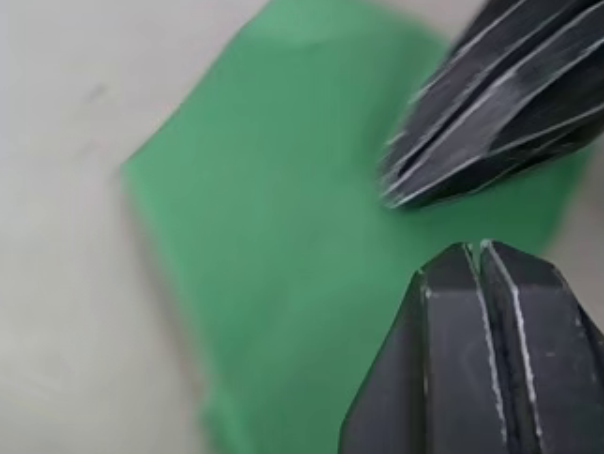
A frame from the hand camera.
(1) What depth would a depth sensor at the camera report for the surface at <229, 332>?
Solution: 11.7 centimetres
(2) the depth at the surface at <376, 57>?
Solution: 15.9 centimetres
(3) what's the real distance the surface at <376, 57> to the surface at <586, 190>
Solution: 5.3 centimetres
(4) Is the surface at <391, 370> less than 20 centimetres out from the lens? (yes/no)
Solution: yes
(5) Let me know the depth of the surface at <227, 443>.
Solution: 10.9 centimetres
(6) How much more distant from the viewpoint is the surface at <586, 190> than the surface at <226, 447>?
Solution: 4.0 centimetres
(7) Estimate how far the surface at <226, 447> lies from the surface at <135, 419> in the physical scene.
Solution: 1.4 centimetres
